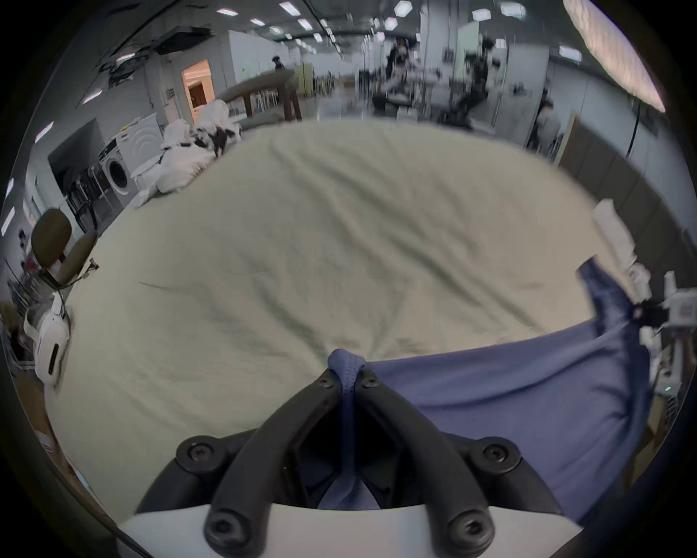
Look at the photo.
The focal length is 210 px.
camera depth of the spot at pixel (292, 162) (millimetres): 364
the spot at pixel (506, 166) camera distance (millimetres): 426
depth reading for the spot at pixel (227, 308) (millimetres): 181
